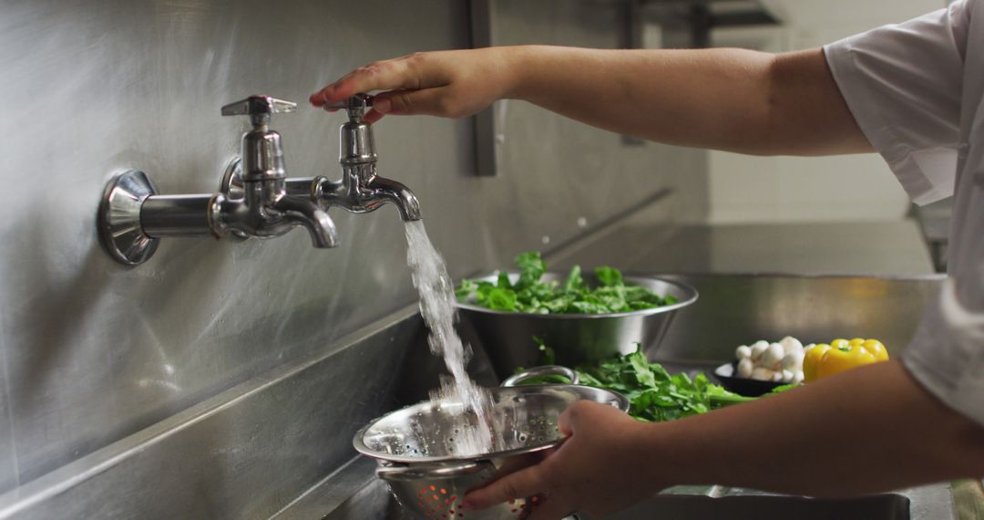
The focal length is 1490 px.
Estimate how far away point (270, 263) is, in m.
1.640
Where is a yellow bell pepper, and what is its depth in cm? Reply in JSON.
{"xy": [841, 357], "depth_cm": 181.3}
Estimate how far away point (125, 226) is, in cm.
141.0
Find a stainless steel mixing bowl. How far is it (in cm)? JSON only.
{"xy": [572, 328], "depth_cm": 178.1}
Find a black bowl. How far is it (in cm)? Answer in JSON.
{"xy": [743, 382], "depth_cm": 185.9}
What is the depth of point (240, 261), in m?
1.591
